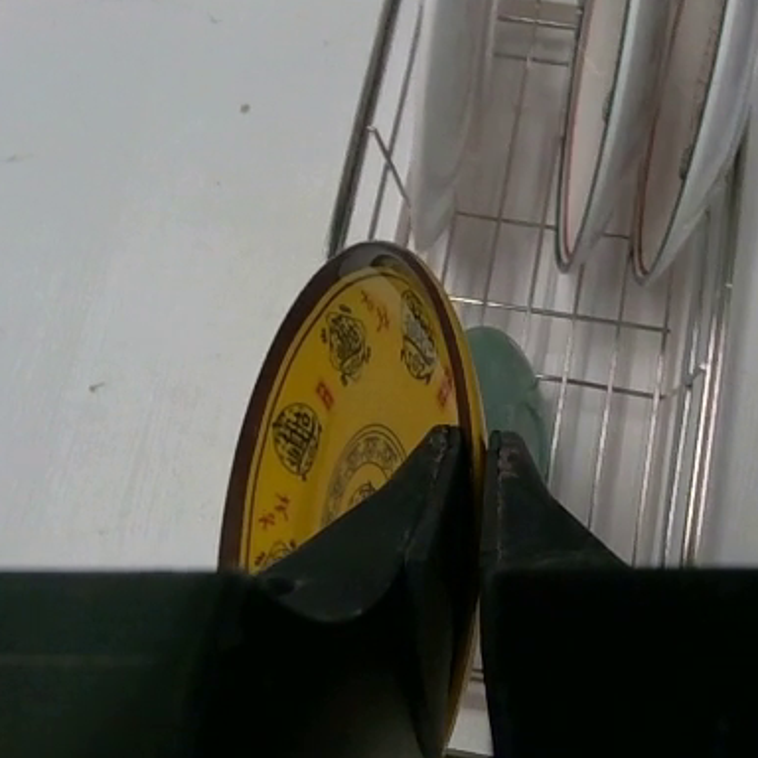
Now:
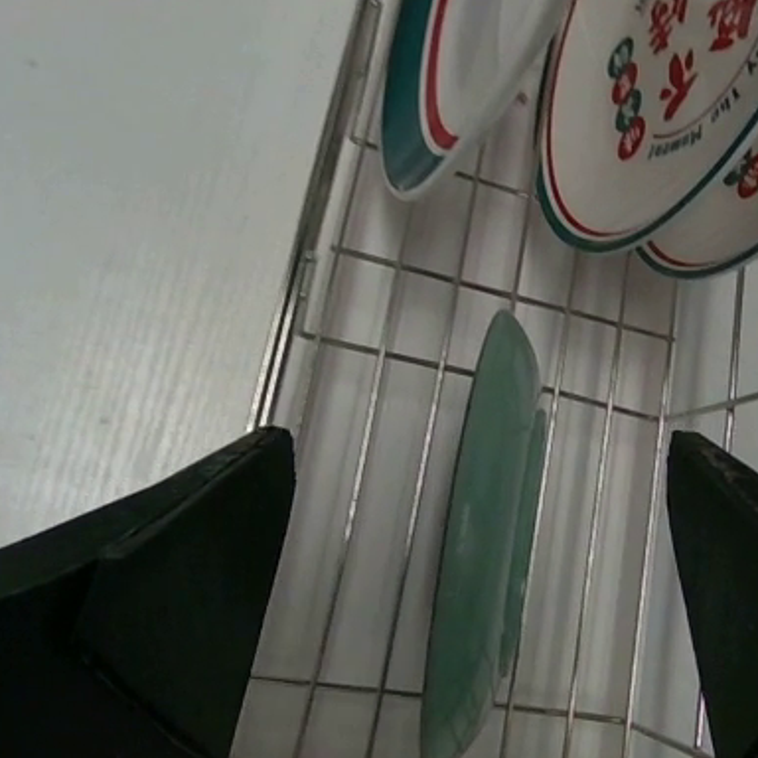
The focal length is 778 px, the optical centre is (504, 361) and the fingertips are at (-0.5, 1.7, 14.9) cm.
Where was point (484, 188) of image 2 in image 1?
[506, 224]
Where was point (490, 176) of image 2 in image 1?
[508, 214]
